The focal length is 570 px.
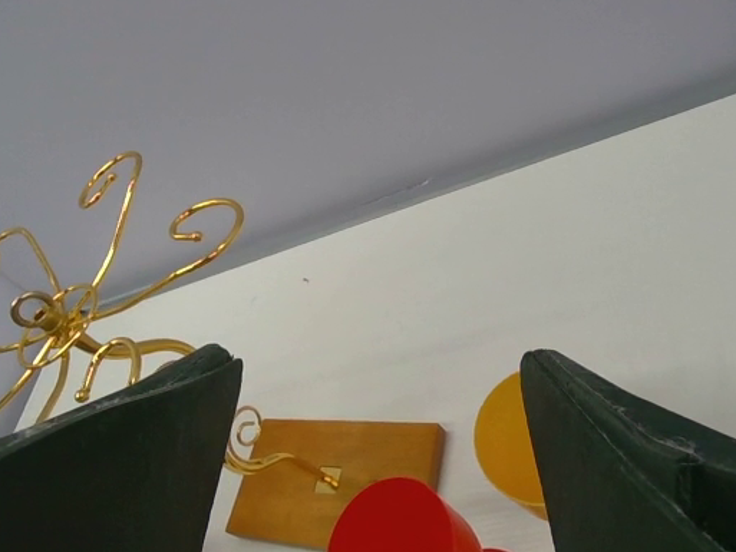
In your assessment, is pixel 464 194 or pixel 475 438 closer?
pixel 475 438

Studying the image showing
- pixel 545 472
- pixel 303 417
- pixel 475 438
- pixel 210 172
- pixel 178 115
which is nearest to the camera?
pixel 545 472

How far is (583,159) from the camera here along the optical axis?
2.113 feet

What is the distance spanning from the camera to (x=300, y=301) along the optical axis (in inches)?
28.97

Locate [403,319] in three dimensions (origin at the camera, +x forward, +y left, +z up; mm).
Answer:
(633, -41, -49)

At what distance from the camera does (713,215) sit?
0.52 m

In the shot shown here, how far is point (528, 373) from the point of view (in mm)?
143

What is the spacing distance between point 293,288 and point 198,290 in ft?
0.63

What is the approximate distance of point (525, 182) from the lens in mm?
667

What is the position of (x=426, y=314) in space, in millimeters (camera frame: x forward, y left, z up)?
(620, -65, -43)

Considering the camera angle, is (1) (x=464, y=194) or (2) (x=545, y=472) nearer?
(2) (x=545, y=472)

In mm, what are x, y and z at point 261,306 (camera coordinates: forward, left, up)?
(770, 143, -41)

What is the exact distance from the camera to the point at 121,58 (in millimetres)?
627

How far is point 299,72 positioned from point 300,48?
30 millimetres

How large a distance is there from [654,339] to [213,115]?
540mm

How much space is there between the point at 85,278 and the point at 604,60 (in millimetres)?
844

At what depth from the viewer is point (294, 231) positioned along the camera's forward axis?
2.732 ft

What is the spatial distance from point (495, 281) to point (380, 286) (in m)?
0.15

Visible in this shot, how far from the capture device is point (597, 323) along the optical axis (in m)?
0.52

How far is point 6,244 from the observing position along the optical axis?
889 mm

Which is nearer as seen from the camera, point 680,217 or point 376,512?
point 376,512

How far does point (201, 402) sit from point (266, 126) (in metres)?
0.61

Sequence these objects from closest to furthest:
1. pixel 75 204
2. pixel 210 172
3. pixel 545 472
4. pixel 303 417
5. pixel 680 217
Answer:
pixel 545 472 → pixel 680 217 → pixel 303 417 → pixel 210 172 → pixel 75 204
